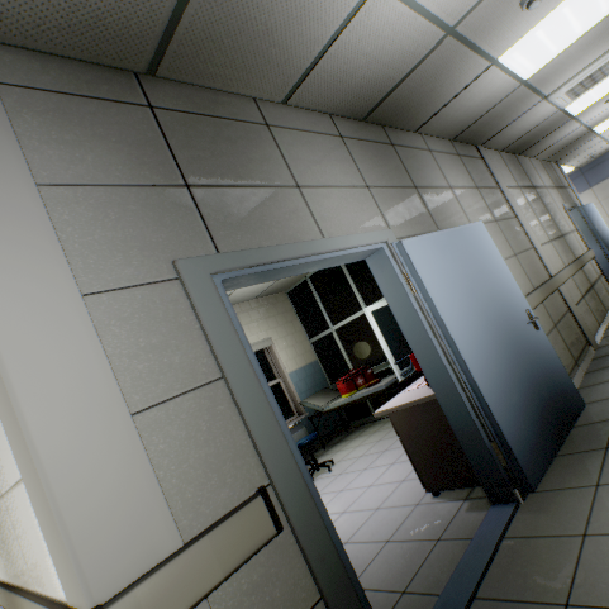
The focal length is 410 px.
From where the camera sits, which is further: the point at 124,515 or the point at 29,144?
the point at 29,144

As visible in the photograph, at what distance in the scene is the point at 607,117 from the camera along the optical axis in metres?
7.42

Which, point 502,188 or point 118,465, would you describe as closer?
point 118,465

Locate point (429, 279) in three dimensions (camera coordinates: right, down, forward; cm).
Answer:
(97, -19, 304)

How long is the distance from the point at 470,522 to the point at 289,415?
549cm

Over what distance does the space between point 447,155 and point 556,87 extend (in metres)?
1.78

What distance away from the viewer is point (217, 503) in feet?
5.16

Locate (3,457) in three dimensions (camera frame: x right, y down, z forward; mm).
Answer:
(-1299, 666, 1881)

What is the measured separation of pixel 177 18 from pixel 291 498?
231cm

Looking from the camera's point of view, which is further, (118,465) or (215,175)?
(215,175)

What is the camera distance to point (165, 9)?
1.95 meters

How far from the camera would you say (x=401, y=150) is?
3987 mm

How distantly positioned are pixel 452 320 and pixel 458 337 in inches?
5.2

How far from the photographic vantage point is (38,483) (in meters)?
1.32

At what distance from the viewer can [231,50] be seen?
2320mm

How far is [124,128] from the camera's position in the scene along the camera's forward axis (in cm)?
204

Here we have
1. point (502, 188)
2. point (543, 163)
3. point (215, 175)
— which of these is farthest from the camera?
point (543, 163)

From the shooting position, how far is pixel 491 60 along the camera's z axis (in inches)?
143

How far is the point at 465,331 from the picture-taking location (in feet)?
9.93

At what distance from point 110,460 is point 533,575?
7.09 ft

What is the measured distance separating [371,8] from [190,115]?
1299 millimetres

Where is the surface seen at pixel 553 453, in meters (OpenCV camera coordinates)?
(1.96, 1.17, 3.04)

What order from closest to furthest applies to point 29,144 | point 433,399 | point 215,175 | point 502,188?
point 29,144, point 215,175, point 433,399, point 502,188
